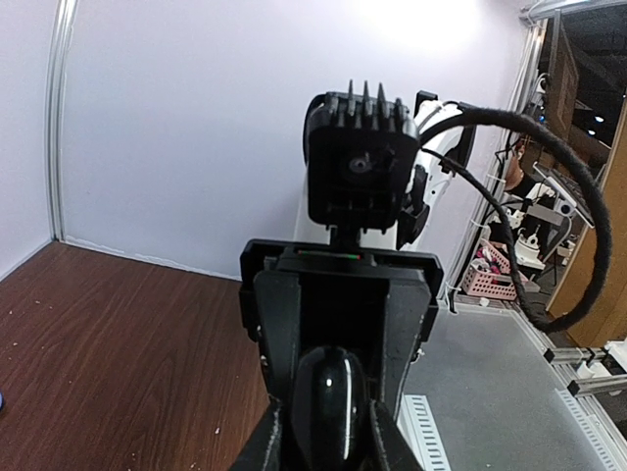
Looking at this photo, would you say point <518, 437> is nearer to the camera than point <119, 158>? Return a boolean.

True

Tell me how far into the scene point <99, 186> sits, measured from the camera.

Estimated at 25.3 inches.

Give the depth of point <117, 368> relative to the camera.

It's 15.5 inches away.

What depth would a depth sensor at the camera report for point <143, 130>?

Approximately 23.7 inches.

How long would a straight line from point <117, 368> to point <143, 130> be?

Best guess: 18.8 inches.

